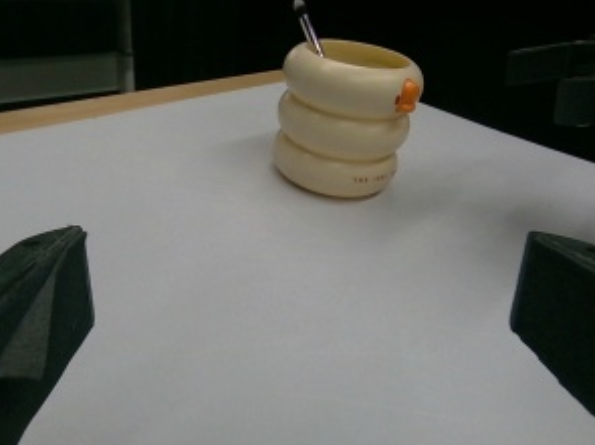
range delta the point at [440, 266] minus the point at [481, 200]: -90 mm
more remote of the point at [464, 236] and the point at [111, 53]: the point at [111, 53]
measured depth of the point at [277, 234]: 291 mm
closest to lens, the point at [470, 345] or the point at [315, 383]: the point at [315, 383]
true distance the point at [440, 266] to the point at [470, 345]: 66 mm
